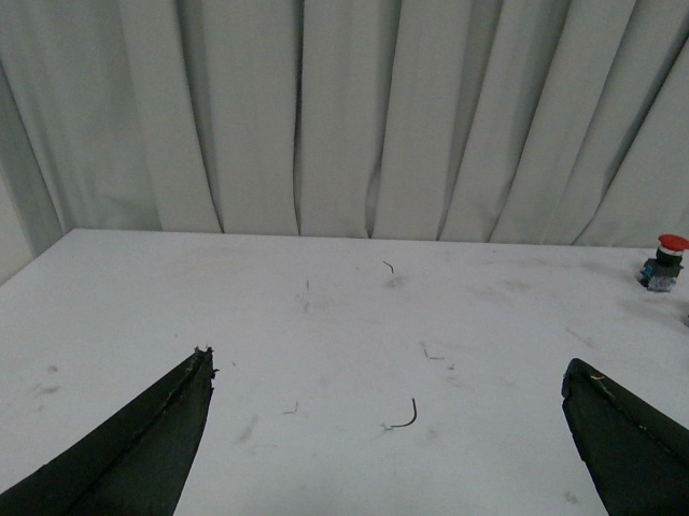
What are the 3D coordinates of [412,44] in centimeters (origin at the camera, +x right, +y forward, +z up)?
(8.1, 51.4, 26.5)

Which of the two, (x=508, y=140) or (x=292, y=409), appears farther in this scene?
(x=508, y=140)

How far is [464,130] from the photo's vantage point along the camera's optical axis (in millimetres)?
587

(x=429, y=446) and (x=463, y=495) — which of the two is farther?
(x=429, y=446)

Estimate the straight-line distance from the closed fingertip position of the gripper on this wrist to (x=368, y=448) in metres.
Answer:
0.301

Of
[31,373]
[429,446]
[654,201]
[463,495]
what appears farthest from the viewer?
[654,201]

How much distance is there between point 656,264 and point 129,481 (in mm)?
696

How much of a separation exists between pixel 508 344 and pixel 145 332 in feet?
1.363

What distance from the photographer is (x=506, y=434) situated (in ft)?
1.270

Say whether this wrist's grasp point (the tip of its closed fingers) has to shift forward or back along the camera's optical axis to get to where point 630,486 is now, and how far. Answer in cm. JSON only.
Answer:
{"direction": "back", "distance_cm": 2.2}

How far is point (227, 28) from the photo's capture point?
507 mm

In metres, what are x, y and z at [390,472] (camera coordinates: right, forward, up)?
(0.037, 0.351, -0.171)

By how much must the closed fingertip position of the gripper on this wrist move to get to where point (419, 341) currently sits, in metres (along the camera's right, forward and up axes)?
(0.076, 0.390, -0.067)

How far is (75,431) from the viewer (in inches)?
14.63

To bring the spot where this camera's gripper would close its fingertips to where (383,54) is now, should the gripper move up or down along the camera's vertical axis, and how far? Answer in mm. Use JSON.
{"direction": "up", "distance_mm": 282}

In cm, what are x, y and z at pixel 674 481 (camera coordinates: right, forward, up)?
(5.5, 7.1, -3.6)

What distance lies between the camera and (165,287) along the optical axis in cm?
56.4

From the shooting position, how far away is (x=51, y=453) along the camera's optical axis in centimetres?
35.4

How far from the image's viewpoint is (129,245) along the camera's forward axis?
0.651 metres

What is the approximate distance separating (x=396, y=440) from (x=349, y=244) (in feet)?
1.172

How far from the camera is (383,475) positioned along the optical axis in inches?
13.71

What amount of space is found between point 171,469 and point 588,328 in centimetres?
55.4

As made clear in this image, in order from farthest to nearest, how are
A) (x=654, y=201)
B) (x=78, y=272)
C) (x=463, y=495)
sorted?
(x=654, y=201), (x=78, y=272), (x=463, y=495)

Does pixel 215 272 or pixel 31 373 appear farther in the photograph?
pixel 215 272

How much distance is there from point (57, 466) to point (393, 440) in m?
0.348

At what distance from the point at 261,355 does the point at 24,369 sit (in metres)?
0.238

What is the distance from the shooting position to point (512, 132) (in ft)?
1.932
